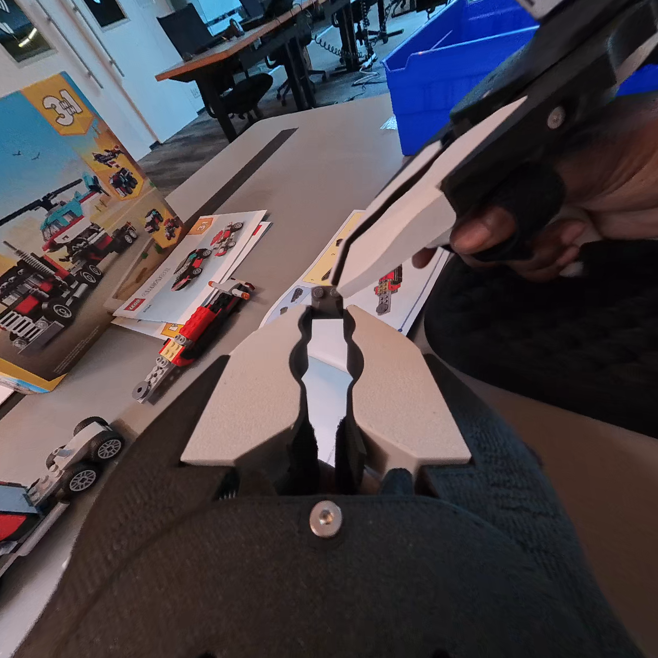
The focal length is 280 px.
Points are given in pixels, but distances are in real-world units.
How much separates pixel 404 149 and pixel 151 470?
42.0 centimetres

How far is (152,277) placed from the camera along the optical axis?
365 millimetres

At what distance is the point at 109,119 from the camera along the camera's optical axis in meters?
3.584

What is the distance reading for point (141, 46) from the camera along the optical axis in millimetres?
3688

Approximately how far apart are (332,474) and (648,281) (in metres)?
0.212

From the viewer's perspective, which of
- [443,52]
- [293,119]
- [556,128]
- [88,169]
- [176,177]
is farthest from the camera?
[176,177]

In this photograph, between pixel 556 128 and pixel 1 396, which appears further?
pixel 1 396

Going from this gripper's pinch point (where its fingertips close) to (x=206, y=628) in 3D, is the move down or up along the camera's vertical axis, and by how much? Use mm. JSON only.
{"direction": "down", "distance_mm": 51}

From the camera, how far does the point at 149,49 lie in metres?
3.768

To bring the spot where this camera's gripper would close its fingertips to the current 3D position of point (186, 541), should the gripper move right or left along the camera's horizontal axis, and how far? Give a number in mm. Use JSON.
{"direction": "left", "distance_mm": 23}

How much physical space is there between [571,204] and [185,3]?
621.1cm

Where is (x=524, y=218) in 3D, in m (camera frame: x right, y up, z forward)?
(0.073, 0.042, 0.104)

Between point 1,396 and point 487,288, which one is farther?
point 1,396

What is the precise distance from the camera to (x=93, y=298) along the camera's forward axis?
312mm

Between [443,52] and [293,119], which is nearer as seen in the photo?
[443,52]

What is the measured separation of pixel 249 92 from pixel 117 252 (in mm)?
2807

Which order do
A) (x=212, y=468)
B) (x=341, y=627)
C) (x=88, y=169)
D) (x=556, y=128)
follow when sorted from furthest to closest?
(x=88, y=169) > (x=556, y=128) > (x=212, y=468) > (x=341, y=627)

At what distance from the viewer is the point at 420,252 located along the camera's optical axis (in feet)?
0.536

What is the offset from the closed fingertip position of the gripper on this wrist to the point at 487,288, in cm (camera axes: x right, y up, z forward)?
(10.8, 1.8, 4.3)

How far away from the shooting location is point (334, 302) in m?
0.134

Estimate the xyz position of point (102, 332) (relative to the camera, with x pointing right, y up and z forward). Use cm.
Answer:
(-26.6, -0.4, 32.5)

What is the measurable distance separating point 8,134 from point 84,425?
263mm

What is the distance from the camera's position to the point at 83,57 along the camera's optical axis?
3.263m

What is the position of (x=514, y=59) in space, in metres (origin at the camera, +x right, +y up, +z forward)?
(0.085, 0.123, 0.126)

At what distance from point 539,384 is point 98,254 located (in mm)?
423

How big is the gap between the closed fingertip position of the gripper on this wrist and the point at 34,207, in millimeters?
320

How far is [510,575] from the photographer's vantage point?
0.140 feet
